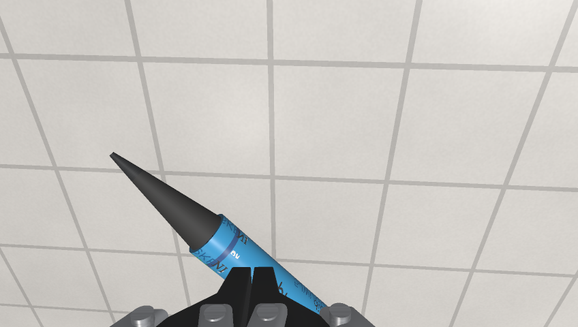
<question>Estimate the true distance between the surface at (x=475, y=184) and the surface at (x=558, y=287). Tell me briefly.</question>
<answer>Just about 54 mm.</answer>
<question>what is distance between the surface at (x=91, y=222) and the marker at (x=213, y=234)
Answer in a sentence.</question>
<answer>It's about 47 mm.</answer>
<question>Camera distance of the marker at (x=213, y=234)? Answer in a sentence.</question>
<answer>I'd estimate 95 mm.</answer>
<question>Checking: how far is the surface at (x=200, y=116) from my camera right now? Tell me briefly.</question>
<answer>90 mm, roughly.</answer>
<question>Between the surface at (x=23, y=43) and the surface at (x=200, y=116), how far is it? Answer in a sentence.</question>
<answer>They're about 46 mm apart.</answer>
<question>Tell me how far into the scene the surface at (x=534, y=197) sits, measured from the camera. Tell me briefly.</question>
<answer>Roughly 96 mm from the viewpoint.</answer>
